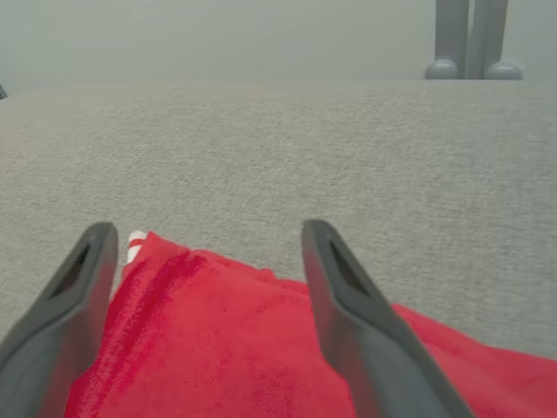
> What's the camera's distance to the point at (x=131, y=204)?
~0.291 m
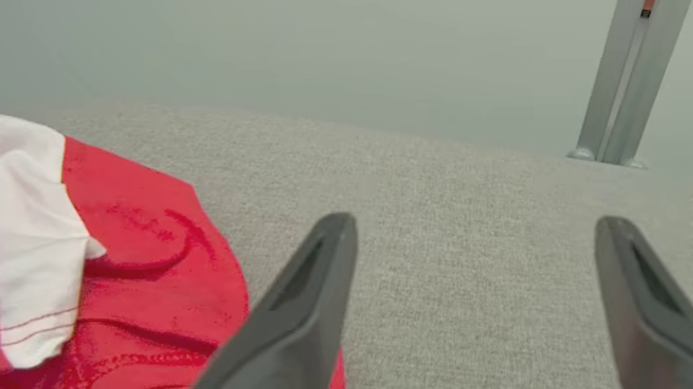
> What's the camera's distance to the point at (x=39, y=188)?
~0.305 m
